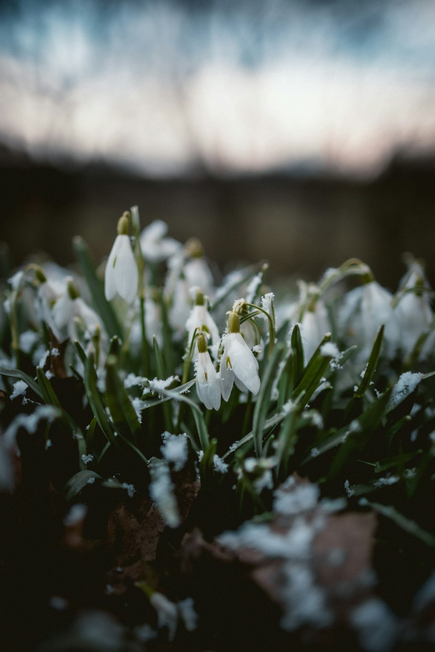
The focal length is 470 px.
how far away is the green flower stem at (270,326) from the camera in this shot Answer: Approximately 13.2 centimeters
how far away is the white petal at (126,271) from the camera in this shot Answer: Approximately 15.4 centimeters
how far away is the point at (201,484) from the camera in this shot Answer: Approximately 12.7 centimeters
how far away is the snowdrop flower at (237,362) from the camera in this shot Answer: Approximately 12.5 centimeters
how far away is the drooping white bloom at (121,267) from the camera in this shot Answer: Approximately 15.4 centimeters
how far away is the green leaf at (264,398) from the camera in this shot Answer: Approximately 12.2 centimeters
